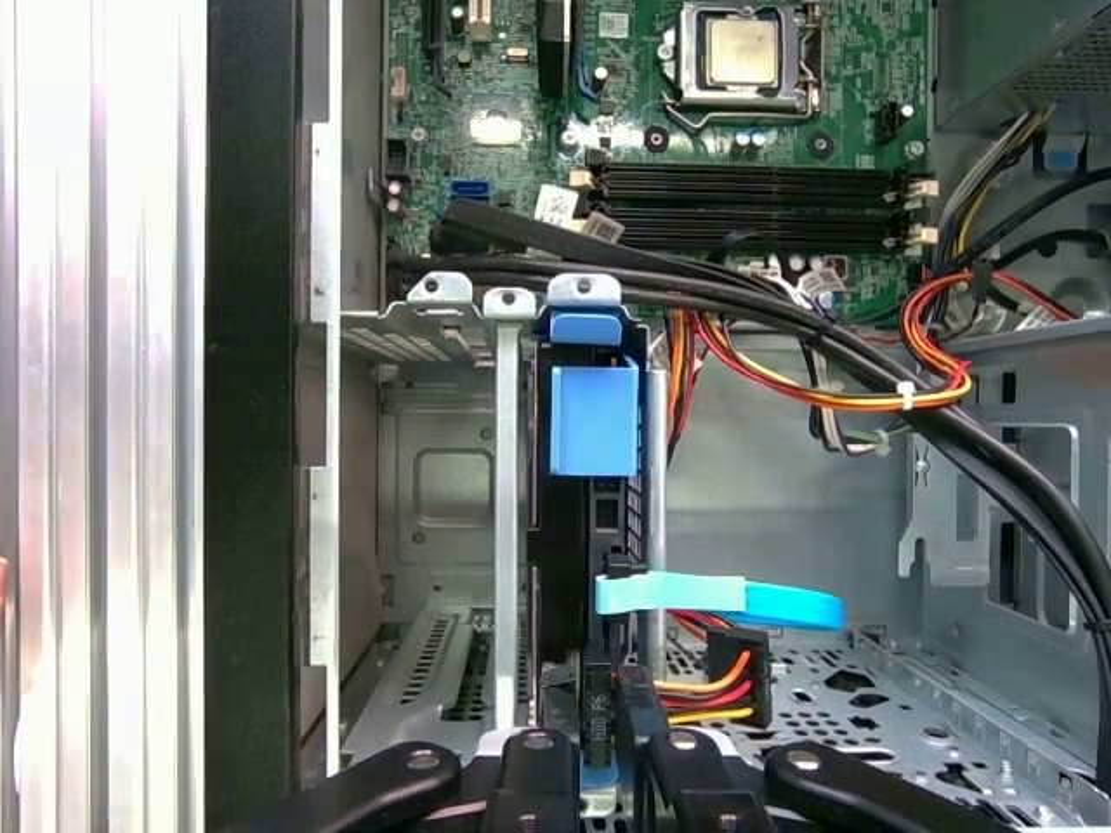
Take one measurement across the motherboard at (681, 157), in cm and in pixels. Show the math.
Physical size ≈ 24.3 cm
Opposite edges: (386, 154), (928, 160)
Size in the image = sqrt((928 - 386)^2 + (160 - 154)^2) = 542 px
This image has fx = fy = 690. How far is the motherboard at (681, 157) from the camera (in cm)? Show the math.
Depth = focal length * physical size / size in the image = 690 * 24.3 / 542 = 30.9 cm
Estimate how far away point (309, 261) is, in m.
0.150
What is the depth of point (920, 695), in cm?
25.6
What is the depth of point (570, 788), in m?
0.096
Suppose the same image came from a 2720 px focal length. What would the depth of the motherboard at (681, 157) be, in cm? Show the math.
Depth = focal length * physical size / size in the image = 2720 * 24.3 / 542 = 121.9 cm
